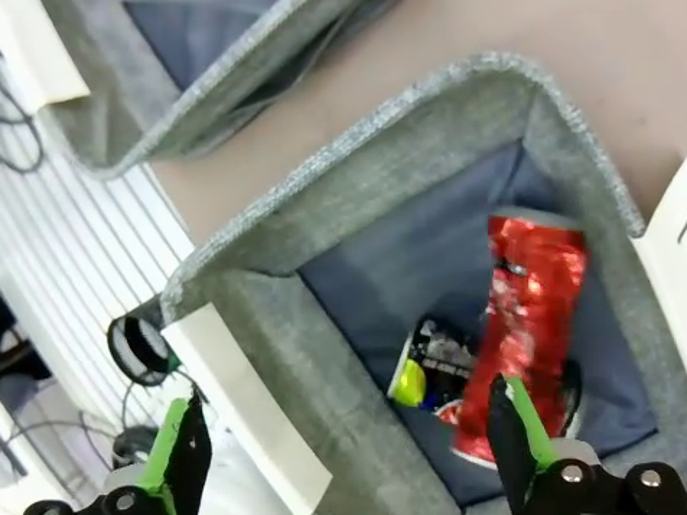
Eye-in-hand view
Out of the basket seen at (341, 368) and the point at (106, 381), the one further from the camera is the point at (106, 381).
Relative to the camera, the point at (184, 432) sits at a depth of 122 millimeters.
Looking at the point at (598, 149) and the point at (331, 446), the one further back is the point at (331, 446).
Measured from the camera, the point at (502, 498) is 338 millimeters away.
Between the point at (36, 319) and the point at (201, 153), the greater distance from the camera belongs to the point at (36, 319).
